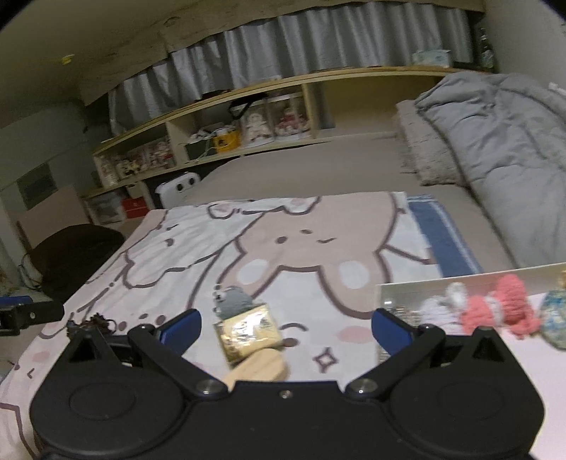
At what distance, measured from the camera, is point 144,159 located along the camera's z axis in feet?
4.56

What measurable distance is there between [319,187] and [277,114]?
62.5cm

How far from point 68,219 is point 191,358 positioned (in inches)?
69.56

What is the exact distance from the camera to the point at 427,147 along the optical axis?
64.4 centimetres

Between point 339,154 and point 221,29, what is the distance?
3.265 ft

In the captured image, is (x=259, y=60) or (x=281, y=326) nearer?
(x=281, y=326)

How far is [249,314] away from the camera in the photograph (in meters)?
0.32

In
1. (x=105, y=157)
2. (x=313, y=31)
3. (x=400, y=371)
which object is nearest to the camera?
(x=400, y=371)

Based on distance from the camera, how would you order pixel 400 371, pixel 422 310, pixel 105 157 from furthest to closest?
pixel 105 157 > pixel 422 310 > pixel 400 371

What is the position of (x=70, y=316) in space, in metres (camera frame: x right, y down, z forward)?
(-0.442, 0.145, 0.382)

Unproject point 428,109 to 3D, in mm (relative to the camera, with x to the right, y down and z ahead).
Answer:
(414, -402, 622)

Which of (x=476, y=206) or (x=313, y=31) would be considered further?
(x=313, y=31)

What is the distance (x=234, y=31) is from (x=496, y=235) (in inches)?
58.11

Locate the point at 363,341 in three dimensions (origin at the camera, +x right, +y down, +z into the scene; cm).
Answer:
(9.0, 11.5, 29.3)

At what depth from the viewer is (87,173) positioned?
75.51 inches

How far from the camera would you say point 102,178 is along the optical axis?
1.39 m

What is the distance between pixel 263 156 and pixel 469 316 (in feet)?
3.30

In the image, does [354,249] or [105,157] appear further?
[105,157]

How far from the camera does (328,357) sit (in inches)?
11.23

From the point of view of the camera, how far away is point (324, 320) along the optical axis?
0.34m

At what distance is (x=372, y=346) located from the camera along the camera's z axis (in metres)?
0.28

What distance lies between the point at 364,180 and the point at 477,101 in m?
0.43

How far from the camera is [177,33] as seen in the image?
1.04 m
